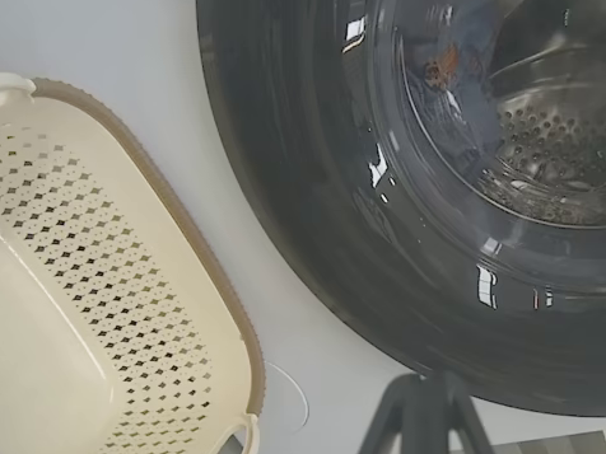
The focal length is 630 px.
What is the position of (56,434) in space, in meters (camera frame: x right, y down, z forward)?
(-0.190, 0.165, 0.524)

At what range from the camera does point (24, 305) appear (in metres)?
0.541

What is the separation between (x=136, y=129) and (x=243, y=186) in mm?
106

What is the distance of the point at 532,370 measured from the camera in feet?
1.398

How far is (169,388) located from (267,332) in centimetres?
9.4

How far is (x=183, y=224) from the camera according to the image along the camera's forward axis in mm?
515

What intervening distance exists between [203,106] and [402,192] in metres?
0.152

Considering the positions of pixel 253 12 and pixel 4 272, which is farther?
pixel 4 272

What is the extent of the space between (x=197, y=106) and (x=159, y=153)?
5.5cm

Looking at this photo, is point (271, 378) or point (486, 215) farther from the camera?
point (271, 378)

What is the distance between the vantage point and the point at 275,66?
1.310ft

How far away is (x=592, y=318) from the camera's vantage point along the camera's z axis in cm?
40.9

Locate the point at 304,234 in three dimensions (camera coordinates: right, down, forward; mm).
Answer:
(2, 6, 438)

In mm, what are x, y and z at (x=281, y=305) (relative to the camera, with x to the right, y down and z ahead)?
(-16, 67, 533)

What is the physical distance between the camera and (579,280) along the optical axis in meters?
0.423

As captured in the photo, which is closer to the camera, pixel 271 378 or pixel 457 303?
pixel 457 303

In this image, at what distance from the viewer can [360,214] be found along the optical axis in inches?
16.89

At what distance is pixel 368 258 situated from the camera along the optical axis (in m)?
0.435

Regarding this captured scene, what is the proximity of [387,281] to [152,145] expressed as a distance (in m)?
0.204

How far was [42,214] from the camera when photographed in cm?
53.2

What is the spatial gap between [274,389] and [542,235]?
0.945 ft
